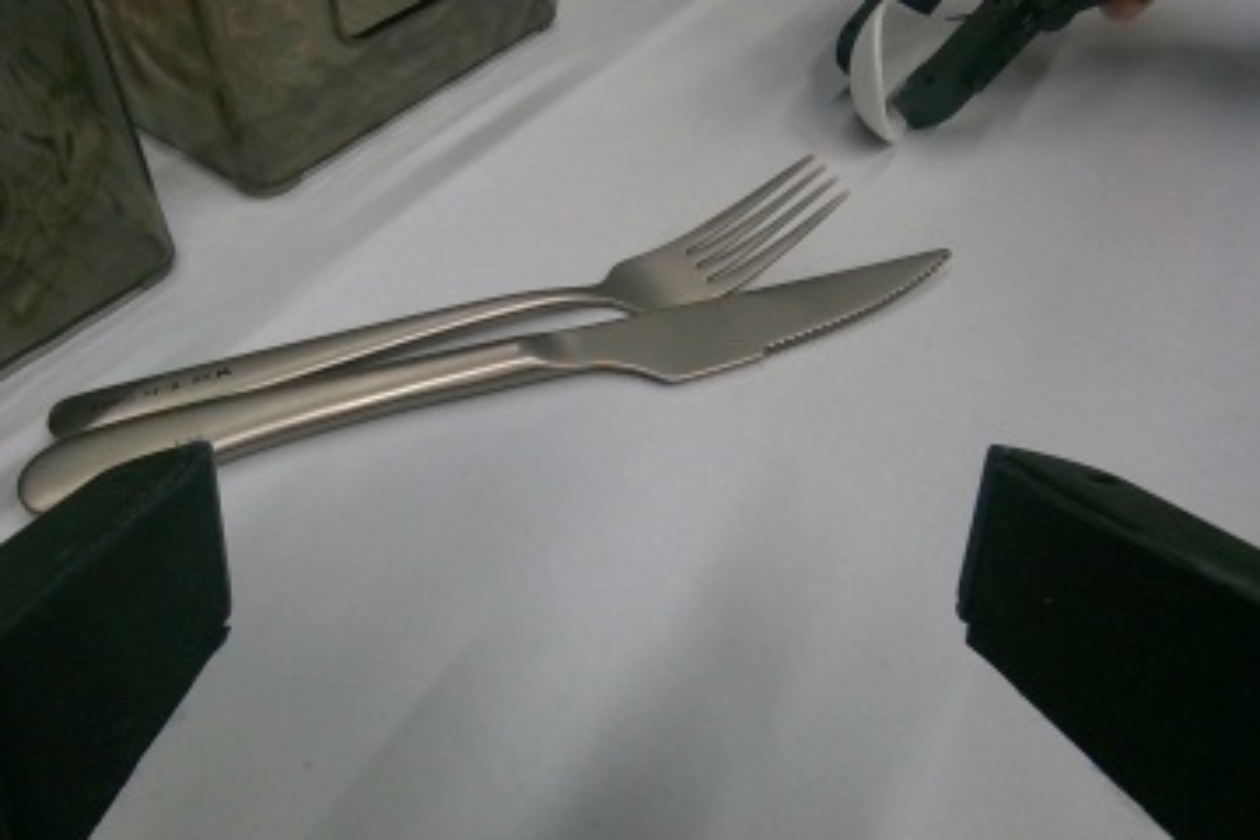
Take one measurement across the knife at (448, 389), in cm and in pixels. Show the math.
Real span ≈ 20.7 cm
Opposite edges: (23, 476), (894, 299)
Span in pixels = sqrt((894 - 23)^2 + (476 - 299)^2) = 889 px
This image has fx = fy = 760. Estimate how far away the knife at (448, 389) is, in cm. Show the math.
Distance from the camera = focal length * real span / span in pixels = 760 * 20.7 / 889 = 17.7 cm
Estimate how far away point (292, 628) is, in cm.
13.6
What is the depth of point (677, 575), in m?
0.148
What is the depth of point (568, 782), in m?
0.124
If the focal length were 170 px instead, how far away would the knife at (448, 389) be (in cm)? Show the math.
Distance from the camera = focal length * real span / span in pixels = 170 * 20.7 / 889 = 4.0 cm
